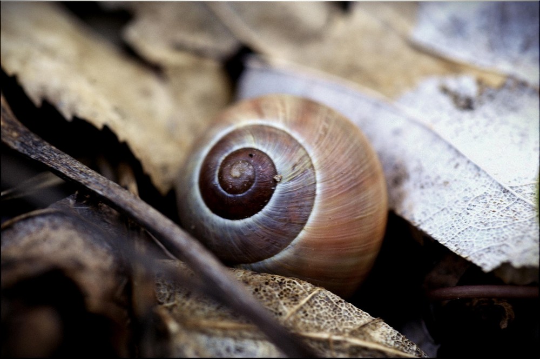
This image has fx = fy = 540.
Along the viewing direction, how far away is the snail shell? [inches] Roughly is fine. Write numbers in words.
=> two inches
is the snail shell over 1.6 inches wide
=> no
